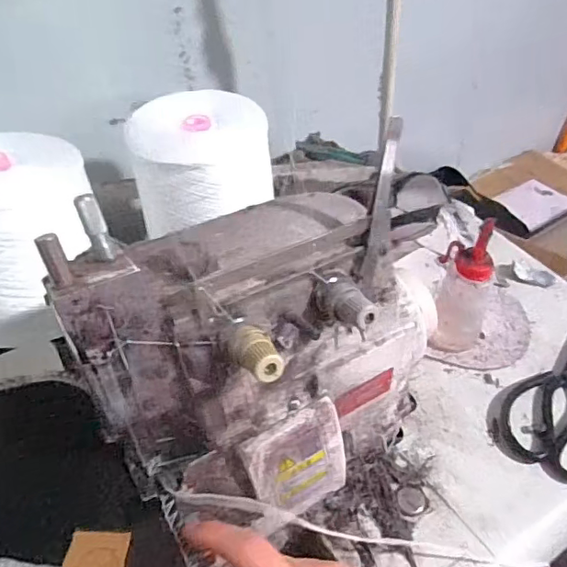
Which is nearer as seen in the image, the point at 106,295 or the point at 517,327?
the point at 106,295

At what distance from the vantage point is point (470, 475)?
1.423 feet

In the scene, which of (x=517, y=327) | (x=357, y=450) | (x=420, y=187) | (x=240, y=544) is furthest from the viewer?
(x=420, y=187)

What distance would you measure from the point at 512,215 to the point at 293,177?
22.57 inches

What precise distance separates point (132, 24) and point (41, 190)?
1.014 feet

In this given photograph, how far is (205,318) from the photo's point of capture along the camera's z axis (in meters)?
0.305

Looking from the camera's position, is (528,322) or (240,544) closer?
(240,544)

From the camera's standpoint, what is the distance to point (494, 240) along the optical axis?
2.001ft

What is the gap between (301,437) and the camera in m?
0.366

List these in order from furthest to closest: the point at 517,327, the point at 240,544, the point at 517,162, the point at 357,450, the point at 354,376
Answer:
the point at 517,162, the point at 517,327, the point at 357,450, the point at 354,376, the point at 240,544

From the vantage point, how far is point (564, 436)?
1.467 ft

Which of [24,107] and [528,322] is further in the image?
[24,107]

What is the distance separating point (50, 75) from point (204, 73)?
18.6 centimetres

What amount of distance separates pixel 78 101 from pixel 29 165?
0.824 ft

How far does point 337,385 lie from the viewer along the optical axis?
1.250 feet

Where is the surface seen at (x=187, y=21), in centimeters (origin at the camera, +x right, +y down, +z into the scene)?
(-11.8, -33.0, 68.6)

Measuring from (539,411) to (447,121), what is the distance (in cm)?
124.8

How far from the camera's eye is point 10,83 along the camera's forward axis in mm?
657

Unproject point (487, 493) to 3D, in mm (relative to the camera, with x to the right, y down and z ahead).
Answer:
(166, 171, 420)

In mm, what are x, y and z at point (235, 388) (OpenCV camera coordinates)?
(-28, 63, 324)

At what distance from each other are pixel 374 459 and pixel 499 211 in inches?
30.46

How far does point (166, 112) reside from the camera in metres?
0.546

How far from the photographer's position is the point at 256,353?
29.0cm
